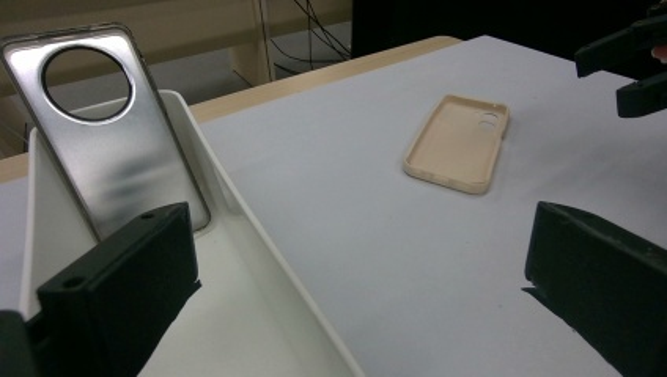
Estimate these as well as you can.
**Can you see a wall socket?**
nope

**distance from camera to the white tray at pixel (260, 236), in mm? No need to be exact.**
156

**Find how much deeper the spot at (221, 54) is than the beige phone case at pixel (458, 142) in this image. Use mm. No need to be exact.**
2021

